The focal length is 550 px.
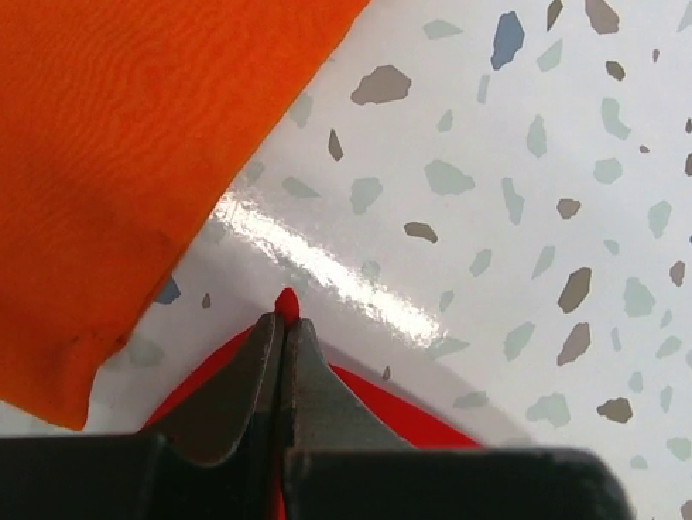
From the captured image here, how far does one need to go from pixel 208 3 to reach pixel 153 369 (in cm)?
11.5

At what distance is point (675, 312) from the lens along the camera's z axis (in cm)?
25.0

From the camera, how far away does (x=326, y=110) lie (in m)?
0.185

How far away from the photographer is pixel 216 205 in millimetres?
178

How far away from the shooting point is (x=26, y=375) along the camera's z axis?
0.139m

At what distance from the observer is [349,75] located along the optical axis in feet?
0.610

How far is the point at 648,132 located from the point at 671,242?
49mm

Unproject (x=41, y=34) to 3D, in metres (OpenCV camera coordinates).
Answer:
(-0.079, -0.058, 0.135)

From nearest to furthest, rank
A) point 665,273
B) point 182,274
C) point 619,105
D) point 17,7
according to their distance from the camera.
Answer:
point 17,7 < point 182,274 < point 619,105 < point 665,273

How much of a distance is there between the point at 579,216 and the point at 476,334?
6.4cm

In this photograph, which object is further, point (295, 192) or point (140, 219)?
point (295, 192)

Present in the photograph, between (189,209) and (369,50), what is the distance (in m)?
0.084

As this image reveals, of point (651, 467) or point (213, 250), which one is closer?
point (213, 250)

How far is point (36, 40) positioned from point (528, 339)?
7.85 inches

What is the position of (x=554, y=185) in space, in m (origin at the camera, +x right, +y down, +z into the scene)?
(0.082, -0.029, 0.220)

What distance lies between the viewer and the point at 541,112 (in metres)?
0.213

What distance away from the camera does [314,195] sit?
188mm

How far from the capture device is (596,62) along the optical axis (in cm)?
21.7

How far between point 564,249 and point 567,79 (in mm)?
67

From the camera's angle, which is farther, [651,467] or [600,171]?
[651,467]

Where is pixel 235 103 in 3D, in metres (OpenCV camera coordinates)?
(-0.032, -0.045, 0.155)

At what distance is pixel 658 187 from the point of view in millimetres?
237

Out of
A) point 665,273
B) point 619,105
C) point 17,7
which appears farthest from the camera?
point 665,273
